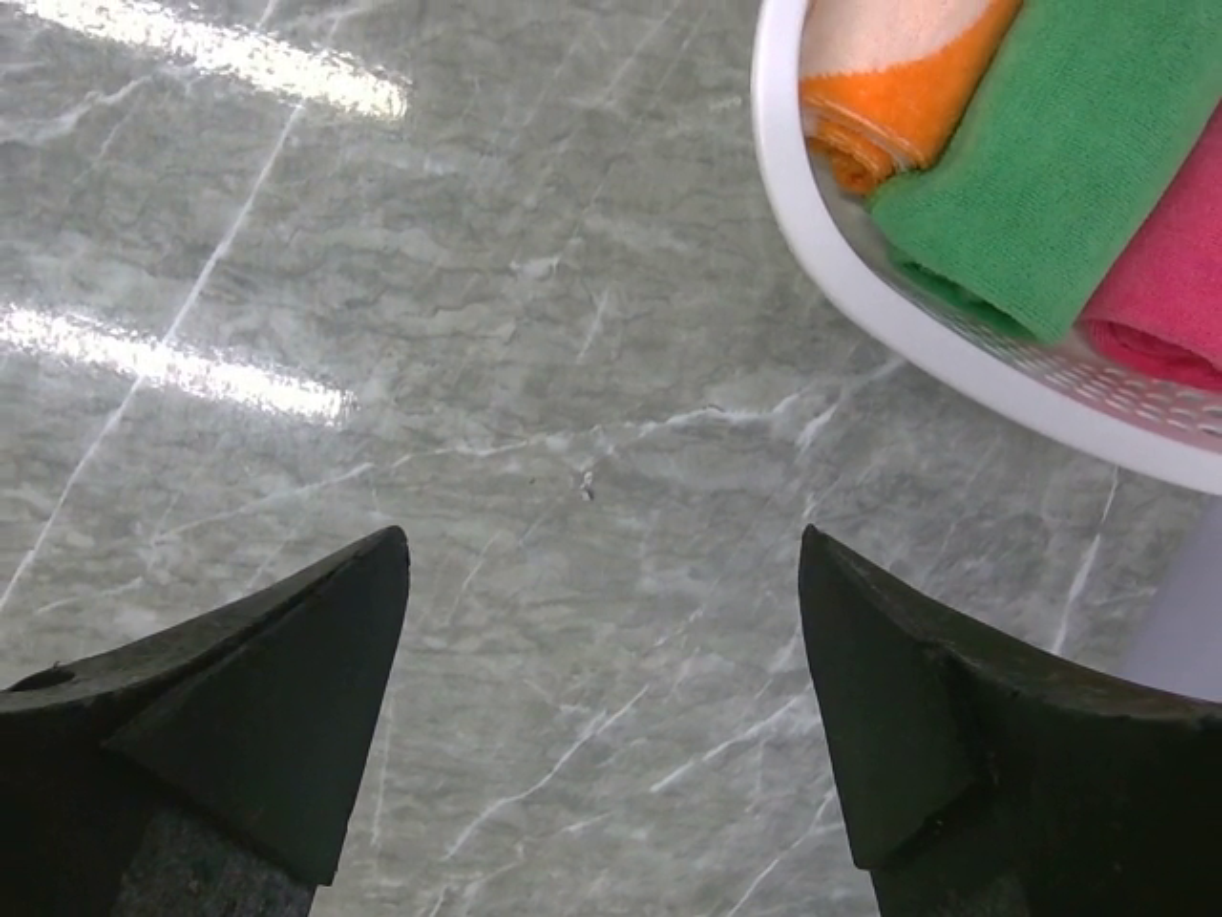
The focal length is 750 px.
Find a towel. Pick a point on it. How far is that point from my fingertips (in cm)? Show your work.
Where the fingertips would meet: at (598, 547), depth ≈ 14.9 cm
Towel: at (1096, 96), depth ≈ 20.1 cm
Ahead = object depth - fingertip depth = 20.1 - 14.9 = 5.2 cm
Right of the fingertips ≈ 13.3 cm
Down from the fingertips ≈ -11.5 cm
Straight-line distance = √(ahead² + right² + down²) = √(5.2² + 13.3² + (-11.5)²) = 18.3 cm
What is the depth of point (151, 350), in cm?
26.9
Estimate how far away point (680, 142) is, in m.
0.260
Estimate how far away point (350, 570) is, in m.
0.119
